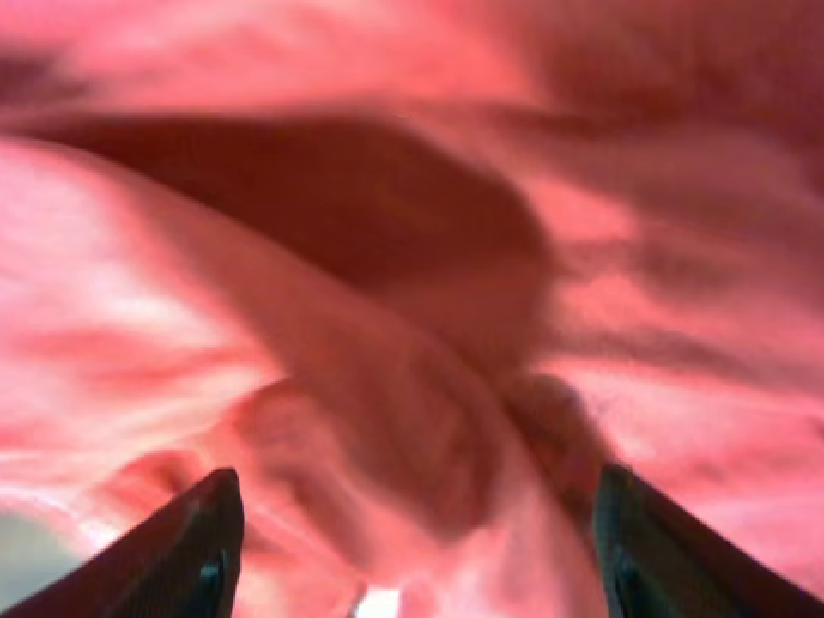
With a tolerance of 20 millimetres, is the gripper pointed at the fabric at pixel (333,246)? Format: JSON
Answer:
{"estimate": false}
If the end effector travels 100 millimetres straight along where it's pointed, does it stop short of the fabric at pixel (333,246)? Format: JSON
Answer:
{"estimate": false}
